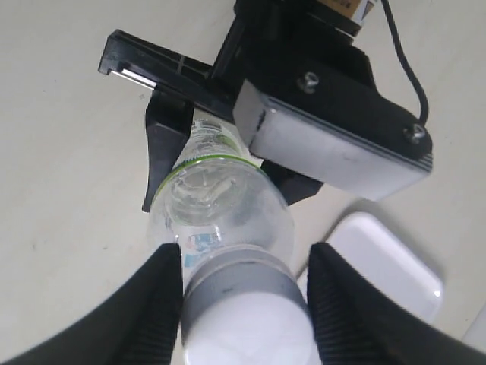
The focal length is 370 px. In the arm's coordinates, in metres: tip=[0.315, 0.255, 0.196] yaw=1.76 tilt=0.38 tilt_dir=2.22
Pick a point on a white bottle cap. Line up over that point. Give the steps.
White bottle cap: at (245, 315)
Where the gripper would land: (211, 229)
Offset right in the picture ~ -0.014 m (measured parallel to the ground, though from here the point appears right of the landing spot)
Offset up in the picture ~ 0.009 m (measured parallel to the ground, though from here the point appears below the landing spot)
Picture right, in the arm's axes = (cos(yaw), sin(yaw)) = (cos(1.76), sin(1.76)) = (-0.188, 0.982)
Picture up, in the arm's axes = (-sin(yaw), cos(yaw)) = (-0.982, -0.188)
Move = offset right * picture right + offset up * picture up = -0.014 * (-0.188, 0.982) + 0.009 * (-0.982, -0.188) = (-0.006, -0.015) m
Goal = tip + move = (0.315, 0.255) + (-0.006, -0.015) = (0.309, 0.240) m
Length of the move = sqrt((-0.006)**2 + (-0.015)**2) = 0.016 m
Lined up already (within 0.02 m)? 0.016 < 0.02, so yes
